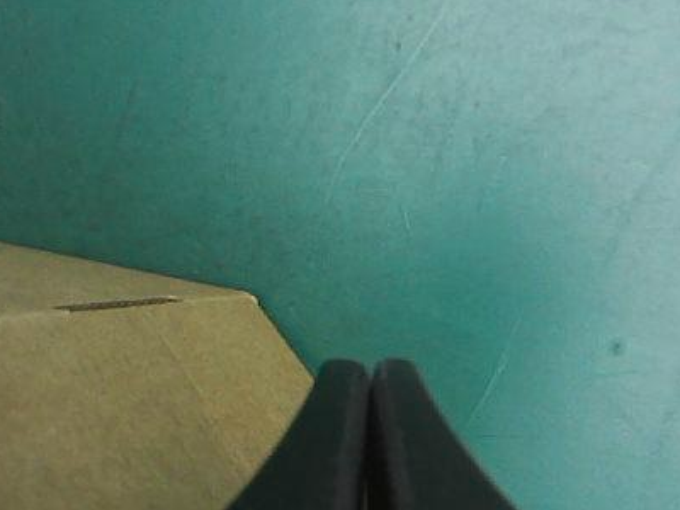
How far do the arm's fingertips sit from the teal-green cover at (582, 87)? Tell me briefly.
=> The teal-green cover at (582, 87) is 6.5 in away.
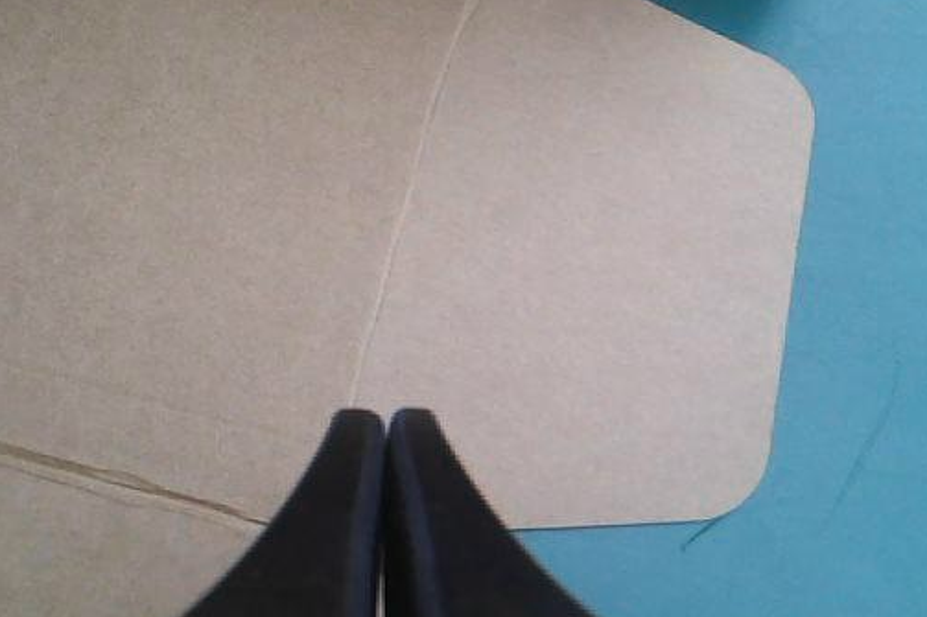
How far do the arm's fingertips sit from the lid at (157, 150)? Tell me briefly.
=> The lid at (157, 150) is 6.5 in away.
